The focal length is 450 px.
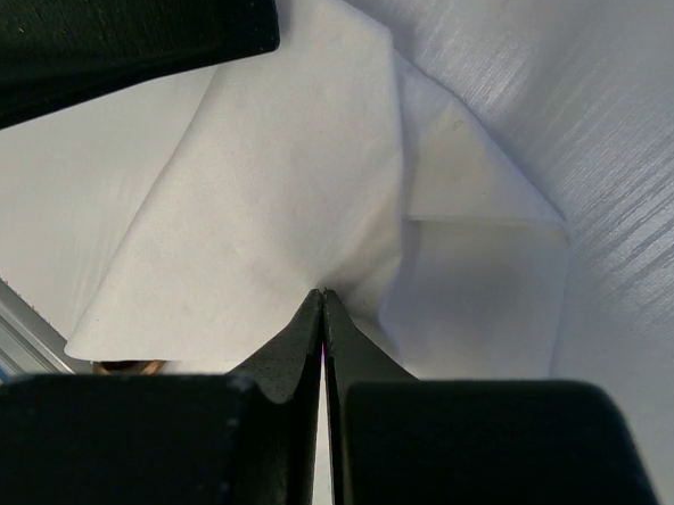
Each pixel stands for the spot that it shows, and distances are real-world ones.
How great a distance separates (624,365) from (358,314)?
0.243ft

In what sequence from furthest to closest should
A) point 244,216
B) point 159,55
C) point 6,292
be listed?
point 6,292 > point 244,216 > point 159,55

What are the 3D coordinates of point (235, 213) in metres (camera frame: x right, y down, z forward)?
(-0.033, -0.013, 0.145)

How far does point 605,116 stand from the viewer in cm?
10.0

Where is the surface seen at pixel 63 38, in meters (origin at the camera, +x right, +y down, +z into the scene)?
(-0.051, -0.040, 0.081)

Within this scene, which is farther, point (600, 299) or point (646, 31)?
point (600, 299)

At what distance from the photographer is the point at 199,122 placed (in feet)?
0.472

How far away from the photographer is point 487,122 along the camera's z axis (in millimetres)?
110

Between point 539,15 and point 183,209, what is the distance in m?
0.117

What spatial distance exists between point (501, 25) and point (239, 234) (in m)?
0.095

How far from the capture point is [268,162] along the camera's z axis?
134mm

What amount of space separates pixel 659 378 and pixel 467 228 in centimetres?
6.2

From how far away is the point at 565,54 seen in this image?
99mm

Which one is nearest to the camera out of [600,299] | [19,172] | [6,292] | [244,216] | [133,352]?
[600,299]

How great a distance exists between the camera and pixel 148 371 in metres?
0.188

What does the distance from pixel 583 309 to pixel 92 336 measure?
0.581ft

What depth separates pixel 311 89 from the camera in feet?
0.400

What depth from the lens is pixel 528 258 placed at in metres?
0.118

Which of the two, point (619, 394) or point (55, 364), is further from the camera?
point (55, 364)

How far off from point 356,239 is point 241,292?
4.9 cm

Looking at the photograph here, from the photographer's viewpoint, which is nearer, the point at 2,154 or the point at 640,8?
the point at 640,8

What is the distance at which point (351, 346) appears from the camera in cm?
9.8

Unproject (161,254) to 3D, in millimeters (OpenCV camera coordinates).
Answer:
(-64, 1, 160)
